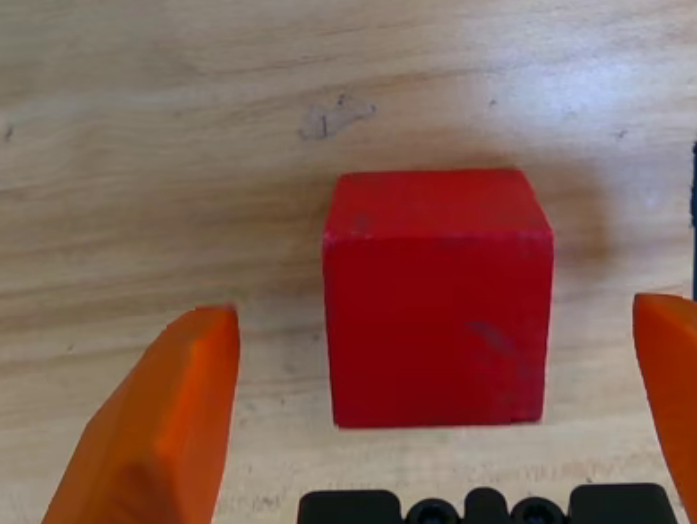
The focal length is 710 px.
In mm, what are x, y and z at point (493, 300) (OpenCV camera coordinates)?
(25, 7, 121)

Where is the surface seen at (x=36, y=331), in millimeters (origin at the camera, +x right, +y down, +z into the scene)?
(-77, 17, 178)

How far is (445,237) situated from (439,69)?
0.047 meters

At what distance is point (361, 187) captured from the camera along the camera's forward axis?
0.146 meters

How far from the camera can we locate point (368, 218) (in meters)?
0.128

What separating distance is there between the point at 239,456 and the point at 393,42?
11.3 cm

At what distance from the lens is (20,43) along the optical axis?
152 millimetres

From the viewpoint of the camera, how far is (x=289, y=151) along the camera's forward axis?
0.156m

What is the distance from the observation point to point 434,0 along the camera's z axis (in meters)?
0.142

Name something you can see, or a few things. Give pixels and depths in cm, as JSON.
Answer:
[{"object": "red cube", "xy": [436, 302], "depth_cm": 12.2}]

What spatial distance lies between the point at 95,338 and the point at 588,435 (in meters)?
0.128

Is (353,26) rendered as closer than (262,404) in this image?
Yes

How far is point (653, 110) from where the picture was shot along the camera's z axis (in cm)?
14.7

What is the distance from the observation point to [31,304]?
0.175m

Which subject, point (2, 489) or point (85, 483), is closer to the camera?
point (85, 483)

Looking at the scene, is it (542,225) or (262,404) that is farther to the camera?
(262,404)

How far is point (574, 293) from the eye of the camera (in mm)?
164

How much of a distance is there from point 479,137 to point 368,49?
0.098ft
